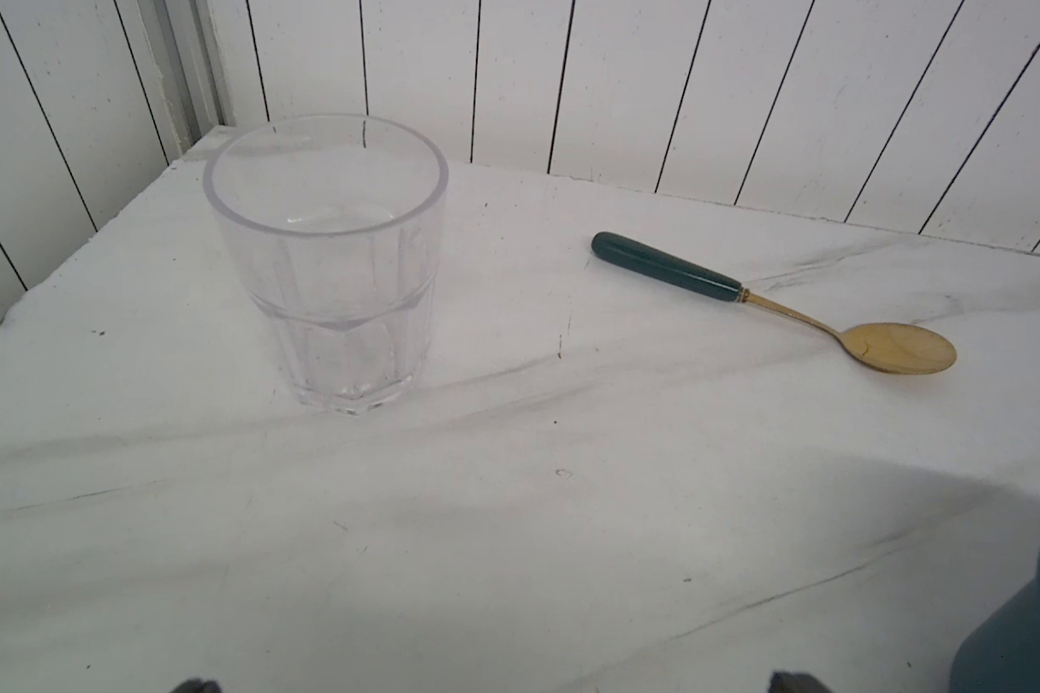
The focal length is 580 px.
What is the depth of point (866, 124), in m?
0.368
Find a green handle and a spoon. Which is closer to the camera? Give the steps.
Green handle: at (624, 251), depth ≈ 32.8 cm
Spoon: at (898, 347), depth ≈ 28.9 cm
Depths: 28.9 < 32.8
Closer to the camera: spoon
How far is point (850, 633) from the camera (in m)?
0.198
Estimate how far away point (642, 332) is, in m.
0.293
